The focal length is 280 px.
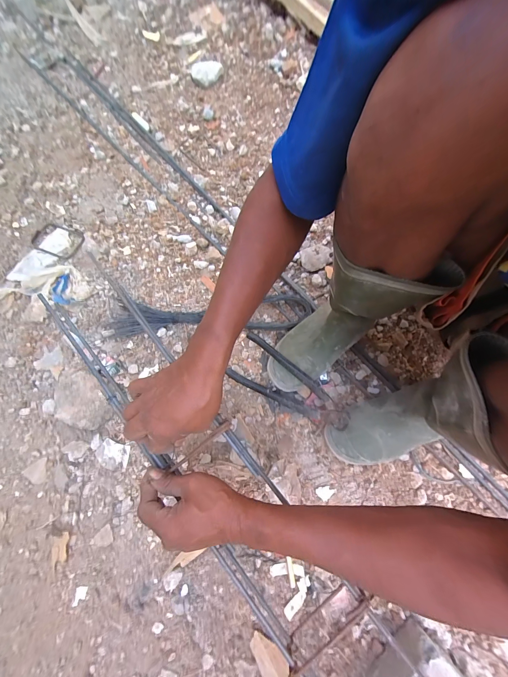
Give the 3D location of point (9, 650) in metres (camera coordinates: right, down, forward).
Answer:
(-0.375, 0.479, 0.422)

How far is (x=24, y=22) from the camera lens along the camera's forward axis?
0.843 m

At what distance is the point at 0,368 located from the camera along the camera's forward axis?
0.563 m

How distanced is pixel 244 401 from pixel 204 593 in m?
0.314

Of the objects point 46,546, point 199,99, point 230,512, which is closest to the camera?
point 230,512

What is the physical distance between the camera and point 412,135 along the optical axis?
141 mm

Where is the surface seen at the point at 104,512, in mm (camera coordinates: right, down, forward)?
(-262, 305, 483)

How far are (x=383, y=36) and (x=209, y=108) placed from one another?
2.546 feet

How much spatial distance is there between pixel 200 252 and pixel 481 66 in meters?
0.567

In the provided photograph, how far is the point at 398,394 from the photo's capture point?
0.485 metres

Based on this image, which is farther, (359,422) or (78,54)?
(78,54)

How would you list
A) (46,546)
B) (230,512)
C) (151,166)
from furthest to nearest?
(151,166) → (46,546) → (230,512)

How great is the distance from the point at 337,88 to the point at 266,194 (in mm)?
126

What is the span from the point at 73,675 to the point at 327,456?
511mm

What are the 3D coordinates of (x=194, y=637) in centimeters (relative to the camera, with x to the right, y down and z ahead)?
(-9.3, 46.9, 43.2)

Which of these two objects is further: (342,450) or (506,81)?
(342,450)

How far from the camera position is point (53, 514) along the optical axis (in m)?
0.480

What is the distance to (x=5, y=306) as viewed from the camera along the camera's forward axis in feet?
1.943

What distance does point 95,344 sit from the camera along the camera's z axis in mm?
575

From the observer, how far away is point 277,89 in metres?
0.756

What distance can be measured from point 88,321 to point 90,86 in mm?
714

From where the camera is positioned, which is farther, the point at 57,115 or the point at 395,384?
the point at 57,115

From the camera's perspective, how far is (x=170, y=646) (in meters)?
0.428
